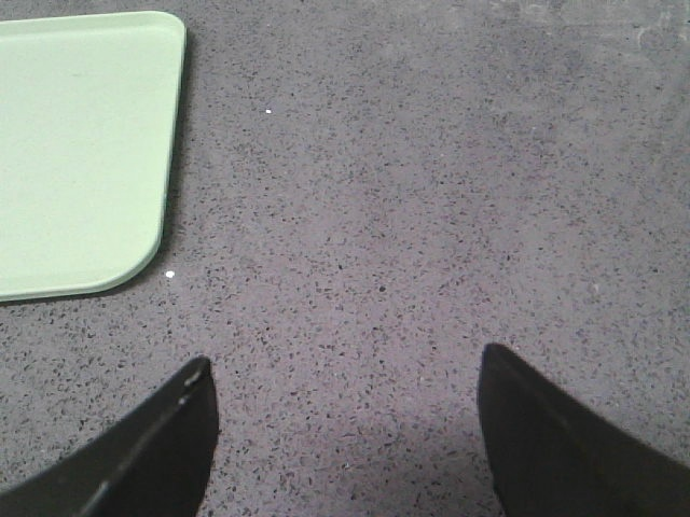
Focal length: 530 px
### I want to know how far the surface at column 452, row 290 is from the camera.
About 11.3 in.

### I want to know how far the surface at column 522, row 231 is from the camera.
About 12.2 in.

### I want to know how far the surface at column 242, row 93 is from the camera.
About 15.3 in.

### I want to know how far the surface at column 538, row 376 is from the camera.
About 3.8 in.

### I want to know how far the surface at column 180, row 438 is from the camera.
About 3.5 in.

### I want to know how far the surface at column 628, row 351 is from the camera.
About 10.4 in.

